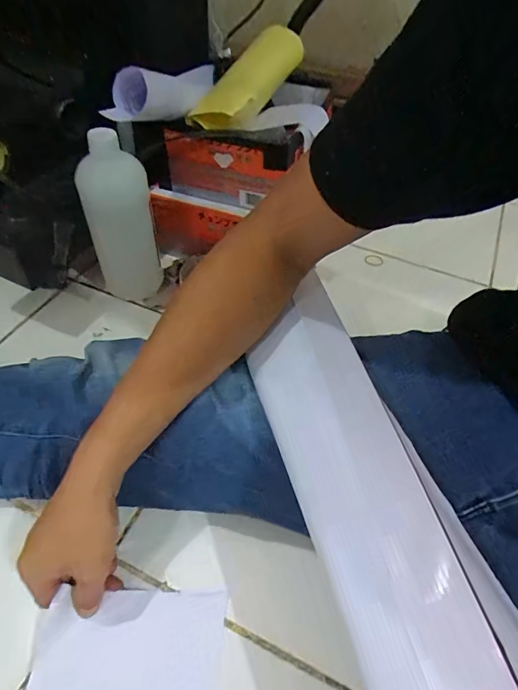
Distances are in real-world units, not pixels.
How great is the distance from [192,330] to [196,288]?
3.5 centimetres

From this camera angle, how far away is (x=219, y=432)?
0.384 meters

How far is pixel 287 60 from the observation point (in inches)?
28.94

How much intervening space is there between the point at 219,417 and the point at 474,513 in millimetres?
216

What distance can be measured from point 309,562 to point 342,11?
92.4 cm

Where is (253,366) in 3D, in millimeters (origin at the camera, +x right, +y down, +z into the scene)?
(-5, 19, 390)

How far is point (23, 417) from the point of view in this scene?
40.5 cm

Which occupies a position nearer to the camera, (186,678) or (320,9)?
(186,678)

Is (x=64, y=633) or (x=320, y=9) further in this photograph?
(x=320, y=9)

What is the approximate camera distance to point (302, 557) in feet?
1.448

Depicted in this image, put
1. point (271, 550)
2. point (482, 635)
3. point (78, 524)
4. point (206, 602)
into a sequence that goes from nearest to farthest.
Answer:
point (482, 635), point (78, 524), point (206, 602), point (271, 550)

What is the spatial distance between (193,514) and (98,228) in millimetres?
393

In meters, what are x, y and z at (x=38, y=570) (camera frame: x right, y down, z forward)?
(-0.178, 0.182, 0.348)

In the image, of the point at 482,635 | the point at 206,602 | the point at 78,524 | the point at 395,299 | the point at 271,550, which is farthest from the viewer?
the point at 395,299

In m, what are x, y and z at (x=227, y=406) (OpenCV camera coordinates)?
(-0.029, 0.056, 0.389)

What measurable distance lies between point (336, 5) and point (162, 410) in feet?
2.705

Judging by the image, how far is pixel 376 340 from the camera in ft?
1.529

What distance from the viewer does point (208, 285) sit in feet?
1.168

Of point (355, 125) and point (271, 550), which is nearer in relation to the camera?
point (355, 125)

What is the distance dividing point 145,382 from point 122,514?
0.172 metres

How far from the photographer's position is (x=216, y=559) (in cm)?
42.8

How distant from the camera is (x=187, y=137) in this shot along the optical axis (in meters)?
0.560

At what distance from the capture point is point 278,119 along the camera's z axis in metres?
0.614
